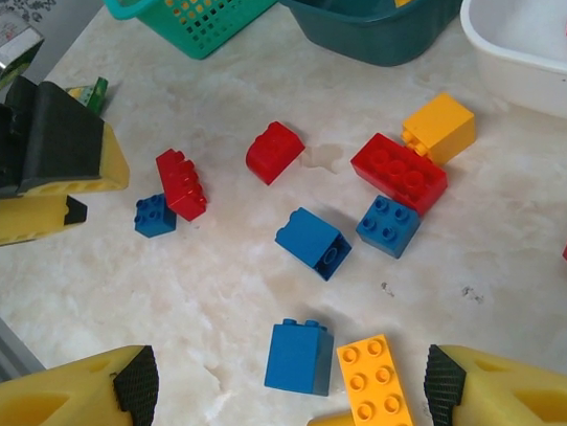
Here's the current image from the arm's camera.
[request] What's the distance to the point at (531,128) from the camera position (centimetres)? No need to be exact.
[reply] The depth is 29 cm.
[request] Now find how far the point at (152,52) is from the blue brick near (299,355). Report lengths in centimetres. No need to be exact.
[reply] Somewhere around 45 cm.
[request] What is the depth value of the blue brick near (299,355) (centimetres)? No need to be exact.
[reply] 25 cm, roughly.
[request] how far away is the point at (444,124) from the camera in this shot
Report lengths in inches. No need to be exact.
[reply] Roughly 11 in from the viewpoint.
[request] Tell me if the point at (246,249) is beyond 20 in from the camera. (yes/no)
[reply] no
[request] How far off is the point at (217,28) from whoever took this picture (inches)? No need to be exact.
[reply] Close to 18 in.
